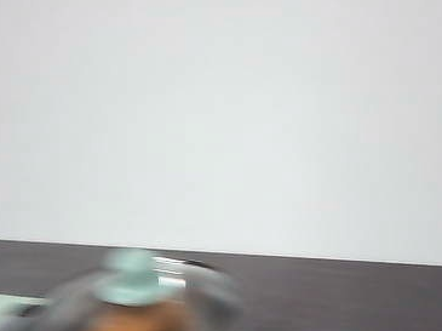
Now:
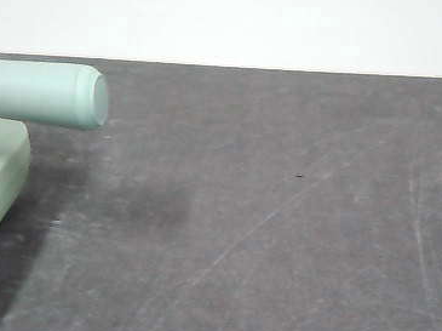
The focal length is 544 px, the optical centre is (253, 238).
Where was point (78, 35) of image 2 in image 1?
[304, 242]
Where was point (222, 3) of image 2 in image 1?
[429, 215]
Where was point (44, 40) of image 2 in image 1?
[277, 245]
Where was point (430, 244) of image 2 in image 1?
out of view
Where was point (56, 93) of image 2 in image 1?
out of view
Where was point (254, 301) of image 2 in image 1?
out of view
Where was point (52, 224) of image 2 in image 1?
out of view
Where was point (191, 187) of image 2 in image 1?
out of view
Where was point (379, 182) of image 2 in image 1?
out of view
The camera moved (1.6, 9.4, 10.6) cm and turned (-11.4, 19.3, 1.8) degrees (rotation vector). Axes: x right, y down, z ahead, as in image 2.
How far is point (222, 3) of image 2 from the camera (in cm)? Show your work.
Same point in image 1: (429, 215)
Lens distortion: small
With the camera's turn undone = (429, 215) rotated by (11.4, -19.3, -1.8) degrees = (239, 104)
Parallax in y = 104 - 3 = 101 px
Pixels from centre = 104 - 238 = -134 px
Depth = (focal length * move down - pixels from centre * move ahead) / parallax = (544 * 9.4 - (-134) * 10.6) / 101 = (5113.6 - (-1420.4)) / 101 = 6534 / 101 = 64.7 cm
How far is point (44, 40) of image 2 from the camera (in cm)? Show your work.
Same point in image 1: (277, 245)
Lens distortion: small
With the camera's turn undone = (277, 245) rotated by (11.4, -19.3, -1.8) degrees = (86, 135)
Parallax in y = 135 - 40 = 95 px
Pixels from centre = 135 - 238 = -103 px
Depth = (focal length * move down - pixels from centre * move ahead) / parallax = (544 * 9.4 - (-103) * 10.6) / 95 = (5113.6 - (-1091.8)) / 95 = 6205.4 / 95 = 65.3 cm
